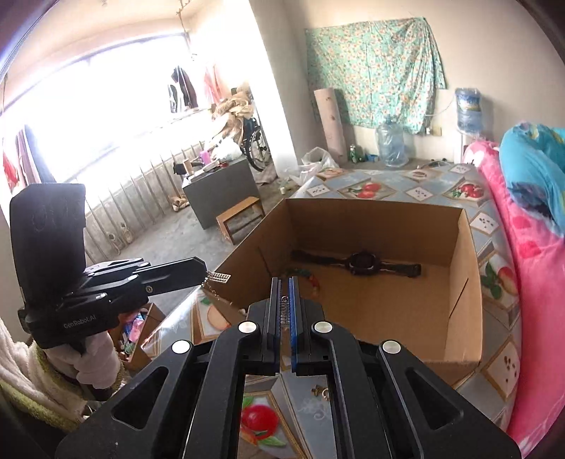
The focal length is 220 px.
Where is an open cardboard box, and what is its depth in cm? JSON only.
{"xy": [465, 282], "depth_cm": 17.0}
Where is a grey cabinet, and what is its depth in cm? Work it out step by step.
Position in the image: (219, 190)
Edge pixels: (191, 207), (254, 179)
Size in pixels = sqrt((254 - 191)**2 + (207 - 179)**2) = 69 px
True size ~ 53.6 cm
Distance from the camera = focal length * true size / size in pixels = 220 * 53.6 / 69 = 170.9 cm
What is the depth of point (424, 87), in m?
1.299
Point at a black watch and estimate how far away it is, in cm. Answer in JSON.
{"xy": [363, 262], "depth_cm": 33.0}
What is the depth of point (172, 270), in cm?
13.0
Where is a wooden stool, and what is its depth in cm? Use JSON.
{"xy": [240, 217], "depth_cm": 143.4}
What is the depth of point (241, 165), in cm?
156.3
